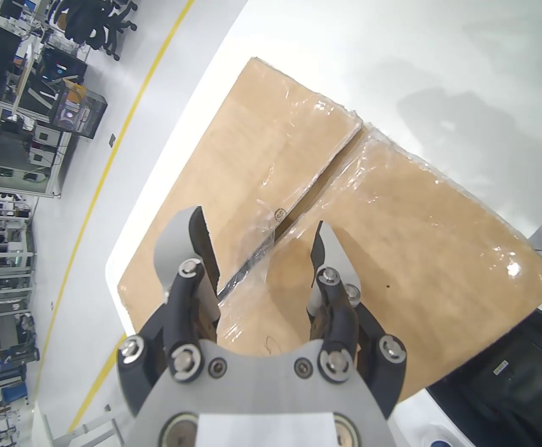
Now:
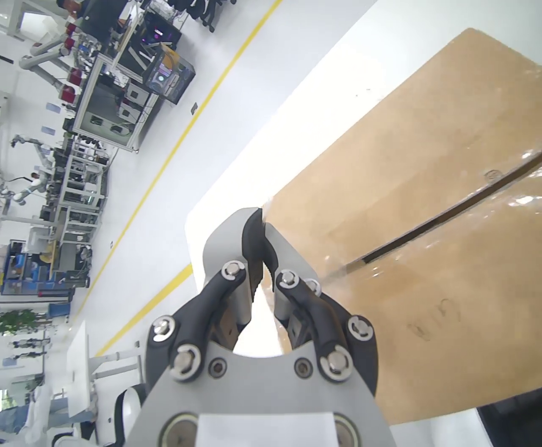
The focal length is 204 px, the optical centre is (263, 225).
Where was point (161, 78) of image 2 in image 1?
[69, 114]
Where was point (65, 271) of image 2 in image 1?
[8, 348]
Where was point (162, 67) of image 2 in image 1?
[69, 103]
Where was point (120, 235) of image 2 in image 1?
[59, 293]
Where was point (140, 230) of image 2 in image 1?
[80, 282]
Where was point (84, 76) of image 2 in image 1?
out of view
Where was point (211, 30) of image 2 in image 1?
[116, 59]
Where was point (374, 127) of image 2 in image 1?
[194, 171]
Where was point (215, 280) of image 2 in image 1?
on the gripper
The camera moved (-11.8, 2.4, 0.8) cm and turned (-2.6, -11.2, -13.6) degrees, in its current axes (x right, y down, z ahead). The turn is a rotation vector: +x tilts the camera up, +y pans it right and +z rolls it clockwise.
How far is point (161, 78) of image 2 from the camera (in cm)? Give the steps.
Same point in image 1: (69, 114)
Lens distortion: too large to triangulate
Depth by eye: about 225.9 cm
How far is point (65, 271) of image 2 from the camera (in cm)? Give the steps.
Same point in image 1: (8, 348)
Lens distortion: too large to triangulate
Depth by eye: about 396.2 cm
